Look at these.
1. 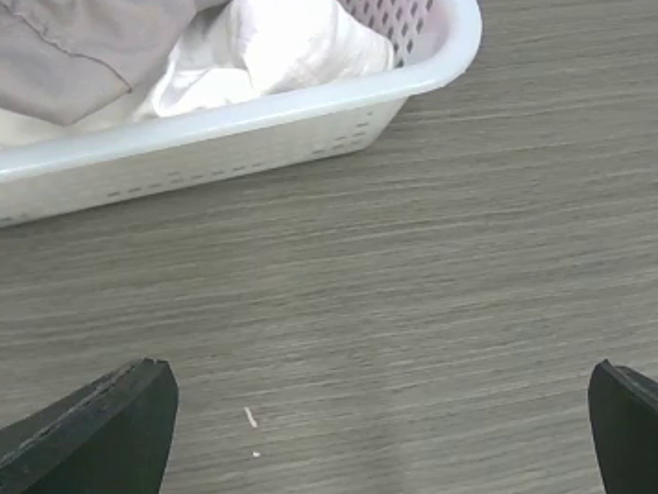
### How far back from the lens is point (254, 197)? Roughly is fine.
40 centimetres

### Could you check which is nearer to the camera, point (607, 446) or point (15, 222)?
point (607, 446)

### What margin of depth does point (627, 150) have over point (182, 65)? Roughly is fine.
10 centimetres

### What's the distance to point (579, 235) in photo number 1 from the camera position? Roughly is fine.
39 centimetres

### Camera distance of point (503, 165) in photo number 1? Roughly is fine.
41 centimetres

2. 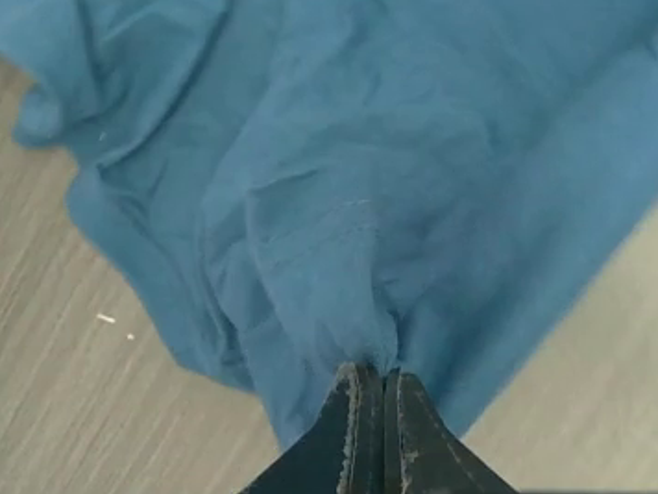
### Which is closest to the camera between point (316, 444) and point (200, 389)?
point (316, 444)

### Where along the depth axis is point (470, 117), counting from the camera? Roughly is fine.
33 centimetres

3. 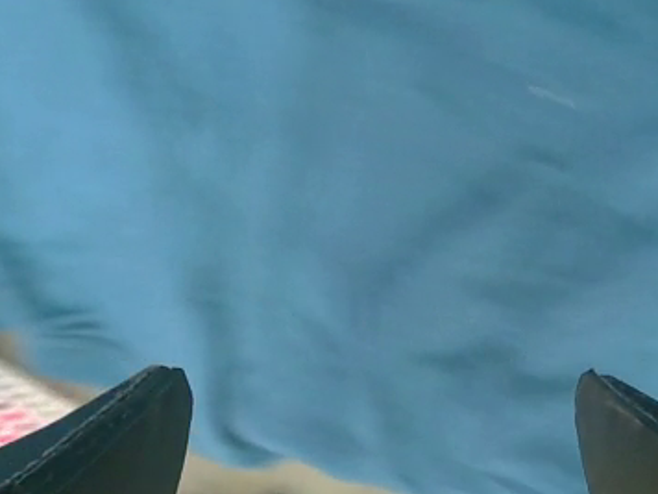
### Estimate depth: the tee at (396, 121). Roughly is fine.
25 centimetres

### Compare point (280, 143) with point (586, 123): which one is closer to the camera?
point (586, 123)

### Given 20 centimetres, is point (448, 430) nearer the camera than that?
no

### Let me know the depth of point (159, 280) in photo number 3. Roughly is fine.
33 centimetres

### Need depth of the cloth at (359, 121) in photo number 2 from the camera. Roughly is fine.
34 centimetres

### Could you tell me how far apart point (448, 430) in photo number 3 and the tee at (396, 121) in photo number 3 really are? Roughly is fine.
12 centimetres

